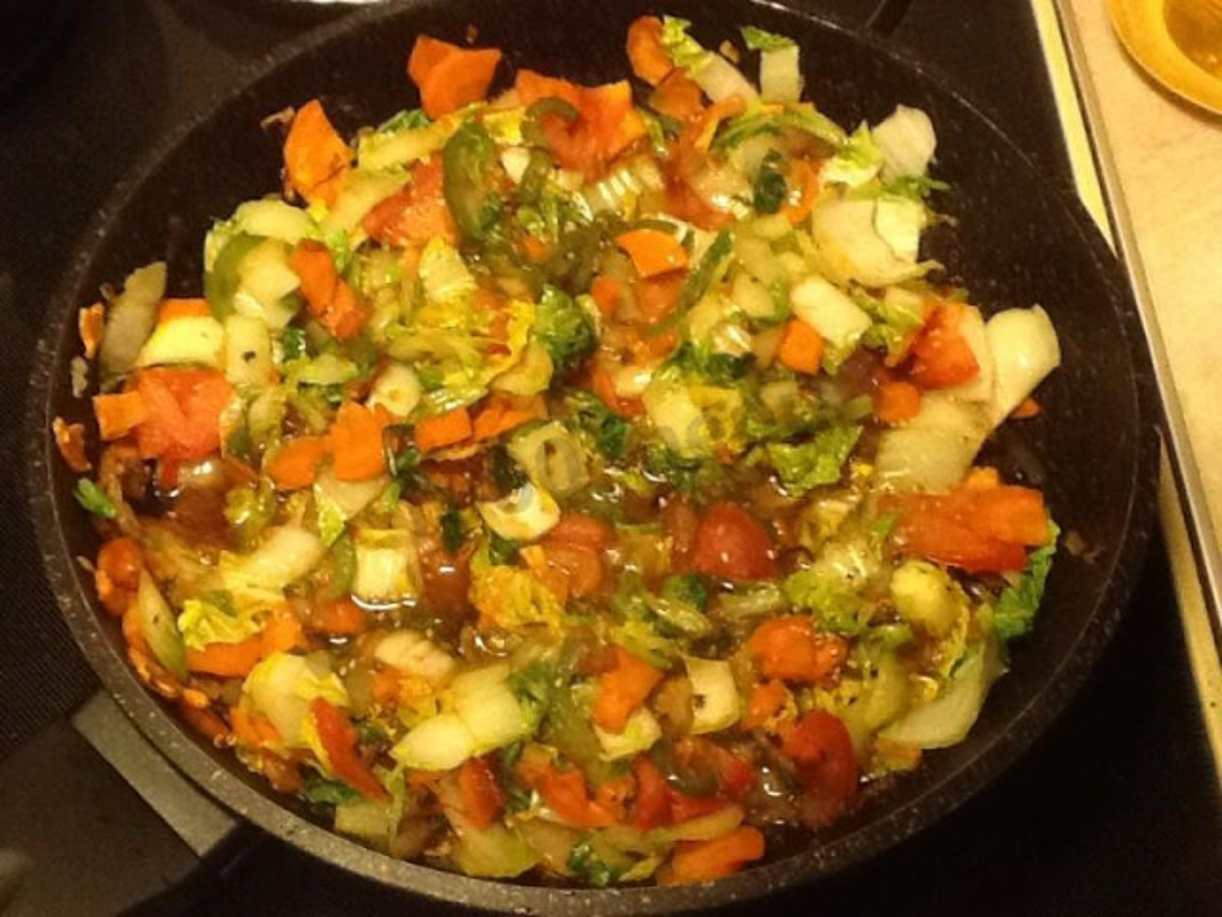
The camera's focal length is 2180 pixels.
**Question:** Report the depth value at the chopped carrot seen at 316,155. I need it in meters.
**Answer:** 0.577 m, roughly.

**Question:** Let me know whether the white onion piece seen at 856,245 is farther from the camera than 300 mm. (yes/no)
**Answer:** yes

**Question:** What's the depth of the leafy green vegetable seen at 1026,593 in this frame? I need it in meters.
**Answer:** Its depth is about 0.531 m.

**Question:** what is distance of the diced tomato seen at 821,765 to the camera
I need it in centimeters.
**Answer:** Approximately 50.4 cm.

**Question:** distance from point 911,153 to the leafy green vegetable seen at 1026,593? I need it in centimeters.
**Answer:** Just about 12.2 cm.

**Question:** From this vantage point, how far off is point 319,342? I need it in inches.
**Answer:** The depth is 22.0 in.

